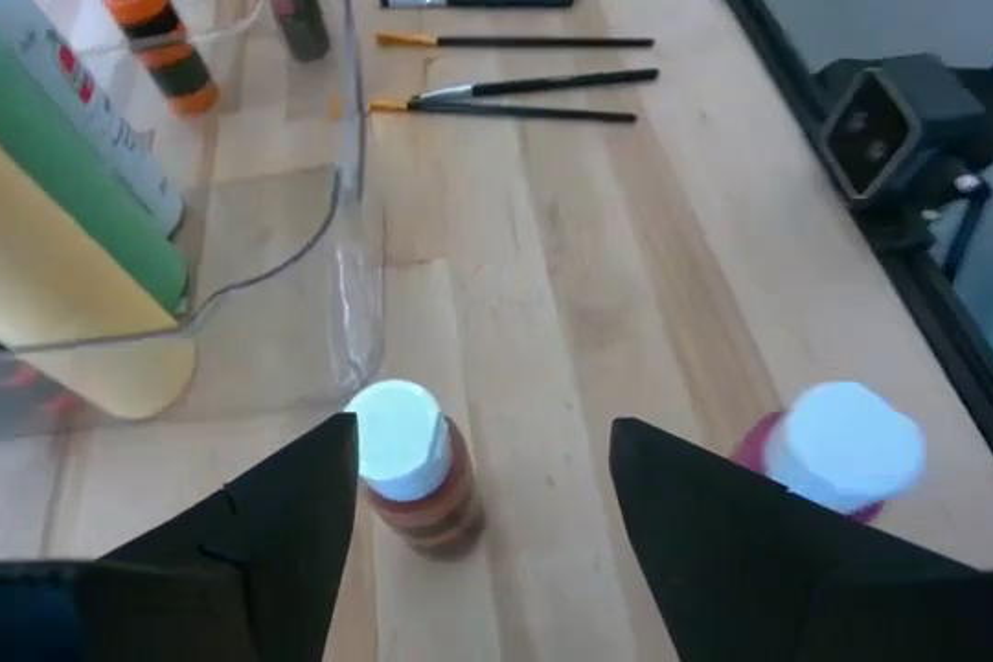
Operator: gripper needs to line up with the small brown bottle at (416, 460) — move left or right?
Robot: left
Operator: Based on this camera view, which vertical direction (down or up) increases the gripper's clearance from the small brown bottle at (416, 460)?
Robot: up
